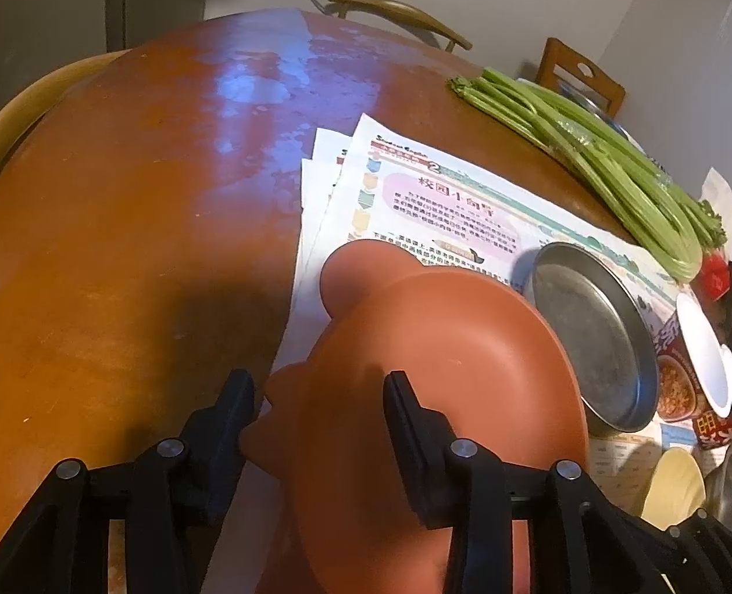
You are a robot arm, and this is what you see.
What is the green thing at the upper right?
It is a bunch of celery.
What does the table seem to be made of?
It seems to be made of wood.
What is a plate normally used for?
Serving or holding food.
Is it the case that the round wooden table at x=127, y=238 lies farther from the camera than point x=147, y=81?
No
